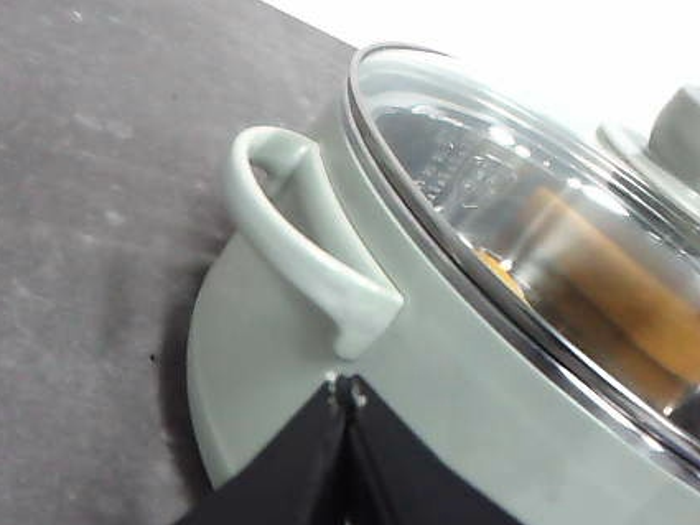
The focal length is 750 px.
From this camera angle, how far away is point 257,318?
9.12 inches

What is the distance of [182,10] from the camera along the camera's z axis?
1.963ft

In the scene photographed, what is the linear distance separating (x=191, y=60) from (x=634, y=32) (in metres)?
0.561

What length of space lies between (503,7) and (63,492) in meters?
0.718

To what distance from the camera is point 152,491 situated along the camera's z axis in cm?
25.6

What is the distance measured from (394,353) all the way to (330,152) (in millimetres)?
69

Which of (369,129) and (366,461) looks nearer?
(366,461)

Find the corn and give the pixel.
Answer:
(621,298)

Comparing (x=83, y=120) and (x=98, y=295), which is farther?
(x=83, y=120)

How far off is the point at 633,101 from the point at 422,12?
0.313 m

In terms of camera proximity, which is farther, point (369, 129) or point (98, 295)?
point (98, 295)

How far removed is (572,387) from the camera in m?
0.174

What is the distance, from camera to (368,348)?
19.5 cm

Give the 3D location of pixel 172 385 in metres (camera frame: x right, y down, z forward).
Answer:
(-0.070, 0.049, 0.295)

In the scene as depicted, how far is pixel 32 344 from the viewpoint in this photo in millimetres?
274

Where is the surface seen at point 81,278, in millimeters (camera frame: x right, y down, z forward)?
(-112, 7, 312)

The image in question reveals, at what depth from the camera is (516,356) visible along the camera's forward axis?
17.7cm

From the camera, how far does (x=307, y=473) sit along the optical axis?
9.5cm
